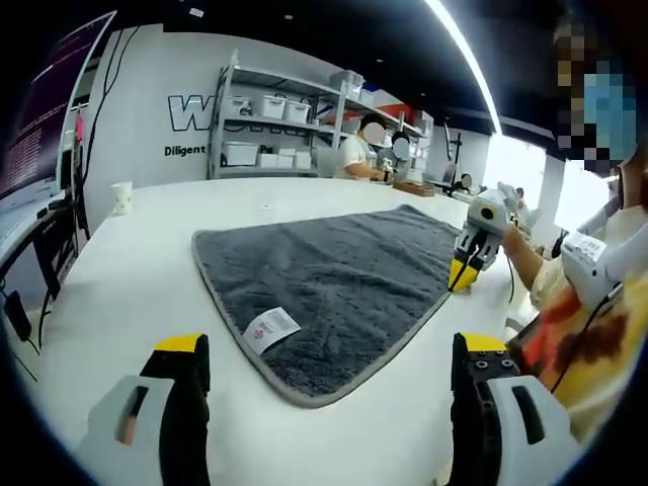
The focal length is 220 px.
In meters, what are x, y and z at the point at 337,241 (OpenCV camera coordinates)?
(0.018, -0.003, 0.399)

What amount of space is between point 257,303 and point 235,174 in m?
2.604

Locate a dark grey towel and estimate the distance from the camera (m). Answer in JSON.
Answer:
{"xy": [334, 273], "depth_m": 0.293}

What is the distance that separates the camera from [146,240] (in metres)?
0.293

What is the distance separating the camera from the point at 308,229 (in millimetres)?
438

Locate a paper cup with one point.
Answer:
(123,195)

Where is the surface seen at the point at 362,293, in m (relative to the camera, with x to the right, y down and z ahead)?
(0.043, 0.062, 0.259)

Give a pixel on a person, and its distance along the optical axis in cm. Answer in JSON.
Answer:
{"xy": [356, 152], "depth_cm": 164.0}

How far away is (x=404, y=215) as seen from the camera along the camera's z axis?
66.0cm

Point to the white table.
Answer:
[132, 294]

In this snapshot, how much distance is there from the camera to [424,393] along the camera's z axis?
133 mm

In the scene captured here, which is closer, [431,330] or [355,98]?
[431,330]

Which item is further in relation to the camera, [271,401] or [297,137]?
[297,137]

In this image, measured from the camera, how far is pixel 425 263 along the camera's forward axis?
35.8cm

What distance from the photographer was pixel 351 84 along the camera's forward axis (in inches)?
95.26

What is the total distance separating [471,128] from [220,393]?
6457 mm

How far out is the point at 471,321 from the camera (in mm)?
222

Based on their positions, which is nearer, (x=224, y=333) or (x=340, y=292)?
(x=224, y=333)

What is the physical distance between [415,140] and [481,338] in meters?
5.231

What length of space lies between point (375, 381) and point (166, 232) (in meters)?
0.428

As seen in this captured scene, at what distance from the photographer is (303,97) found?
2635 millimetres

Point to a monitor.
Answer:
[41, 111]
